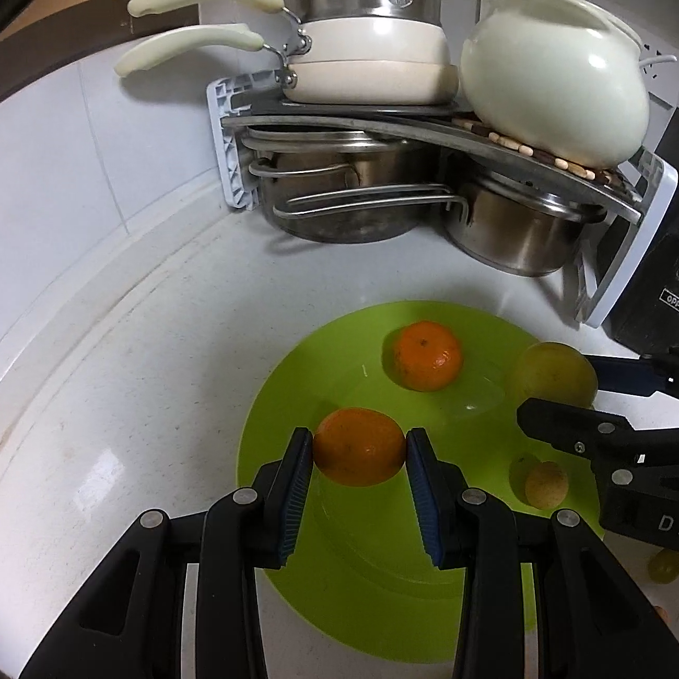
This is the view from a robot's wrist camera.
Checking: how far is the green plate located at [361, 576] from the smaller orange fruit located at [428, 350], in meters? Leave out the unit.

0.125

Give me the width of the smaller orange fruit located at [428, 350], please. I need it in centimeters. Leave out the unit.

4.0

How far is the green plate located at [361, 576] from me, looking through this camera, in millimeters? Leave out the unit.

128

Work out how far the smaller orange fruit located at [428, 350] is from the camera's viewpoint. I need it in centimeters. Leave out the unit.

17.6

